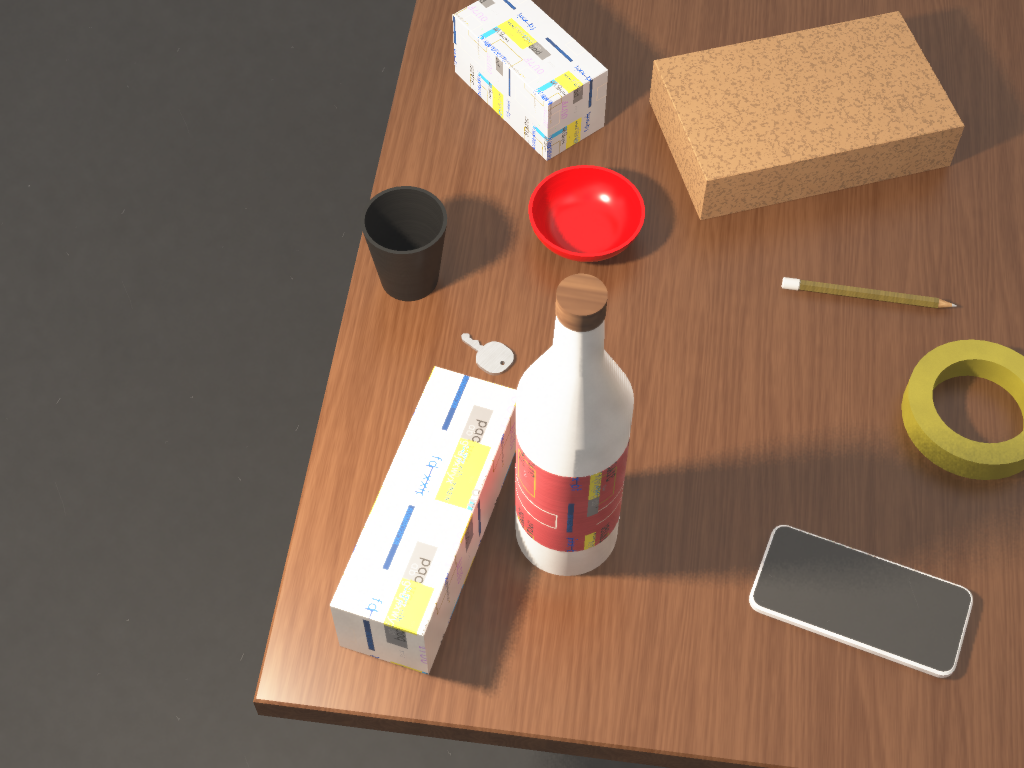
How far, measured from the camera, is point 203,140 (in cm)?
222.6

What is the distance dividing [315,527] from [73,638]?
78.9 centimetres

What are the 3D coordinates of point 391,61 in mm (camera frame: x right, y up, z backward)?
(-182, 487, -2310)

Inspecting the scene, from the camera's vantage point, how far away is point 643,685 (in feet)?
3.537

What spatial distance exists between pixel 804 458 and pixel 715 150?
0.902 ft

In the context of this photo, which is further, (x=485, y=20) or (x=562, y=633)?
(x=485, y=20)

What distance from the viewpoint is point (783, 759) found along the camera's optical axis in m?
1.049

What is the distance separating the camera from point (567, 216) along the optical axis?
129.7cm

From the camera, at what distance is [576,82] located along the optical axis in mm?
1287

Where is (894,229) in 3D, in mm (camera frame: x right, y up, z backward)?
(324, 131, -1295)

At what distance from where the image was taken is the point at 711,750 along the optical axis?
105.3 cm

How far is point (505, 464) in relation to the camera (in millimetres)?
1149

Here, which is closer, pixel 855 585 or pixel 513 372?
pixel 855 585

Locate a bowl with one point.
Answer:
(586, 213)

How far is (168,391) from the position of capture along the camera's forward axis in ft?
6.550

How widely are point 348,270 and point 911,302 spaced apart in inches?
40.16

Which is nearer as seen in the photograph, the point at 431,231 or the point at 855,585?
the point at 855,585

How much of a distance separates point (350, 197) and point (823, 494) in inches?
45.88
